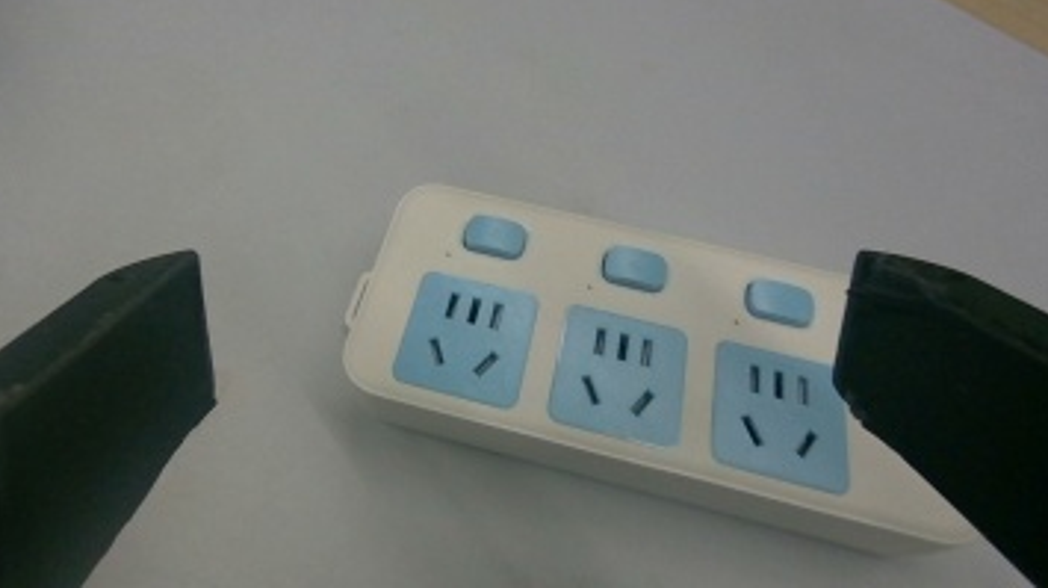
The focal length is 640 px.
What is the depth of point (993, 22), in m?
0.288
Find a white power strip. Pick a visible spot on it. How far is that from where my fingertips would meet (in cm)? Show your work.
Where the fingertips would meet: pixel (513, 270), depth ≈ 11.2 cm
White power strip: pixel (609, 350), depth ≈ 17.2 cm
Ahead = object depth - fingertip depth = 17.2 - 11.2 = 6.0 cm
Right of the fingertips ≈ 3.1 cm
Down from the fingertips ≈ 2.5 cm
Distance = √(ahead² + right² + down²) = √(6.0² + 3.1² + 2.5²) = 7.2 cm
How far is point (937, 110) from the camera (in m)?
0.259
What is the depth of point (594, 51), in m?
0.274
